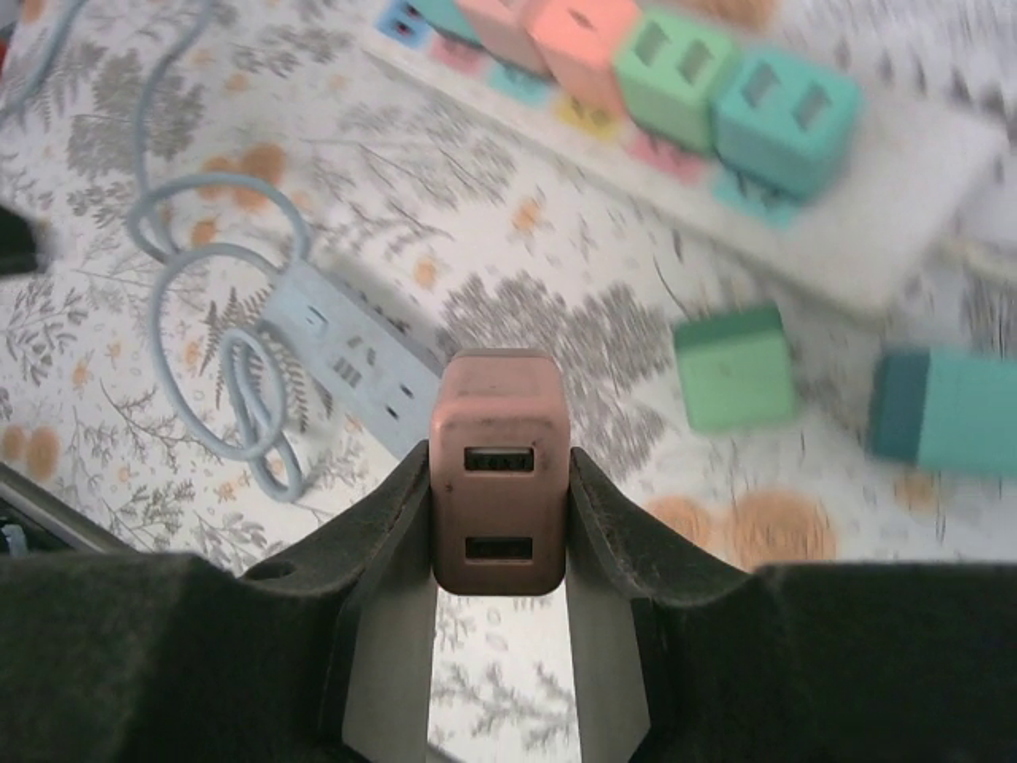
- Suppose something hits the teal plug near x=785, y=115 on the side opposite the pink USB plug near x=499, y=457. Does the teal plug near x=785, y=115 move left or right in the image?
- left
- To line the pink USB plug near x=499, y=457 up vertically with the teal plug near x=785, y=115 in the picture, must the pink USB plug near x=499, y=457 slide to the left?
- no
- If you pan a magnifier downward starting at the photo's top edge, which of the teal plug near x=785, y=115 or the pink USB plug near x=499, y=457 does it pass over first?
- the teal plug
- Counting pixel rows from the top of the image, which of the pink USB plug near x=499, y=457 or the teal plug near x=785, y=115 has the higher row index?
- the pink USB plug
